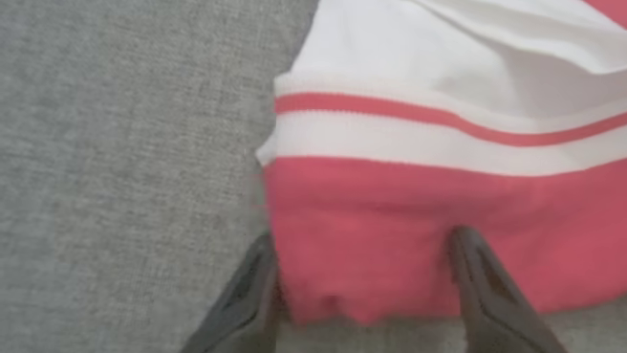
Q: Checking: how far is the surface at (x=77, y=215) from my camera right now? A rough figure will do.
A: approximately 10 centimeters
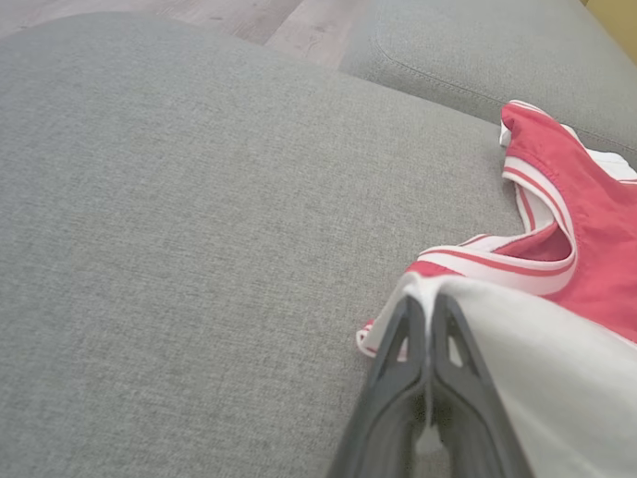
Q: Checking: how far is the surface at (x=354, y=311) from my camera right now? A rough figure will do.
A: approximately 21 centimeters
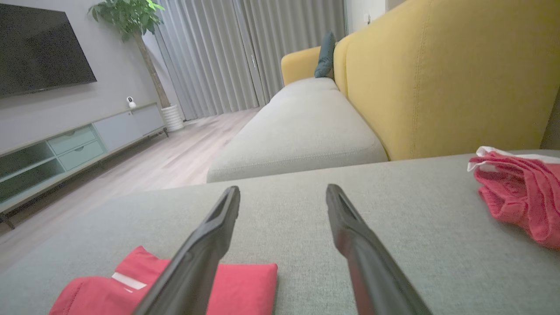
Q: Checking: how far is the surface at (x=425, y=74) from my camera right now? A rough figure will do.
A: approximately 44 centimeters
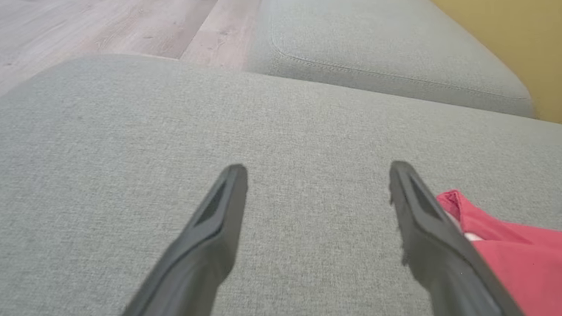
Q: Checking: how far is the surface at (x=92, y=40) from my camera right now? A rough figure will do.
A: approximately 130 centimeters
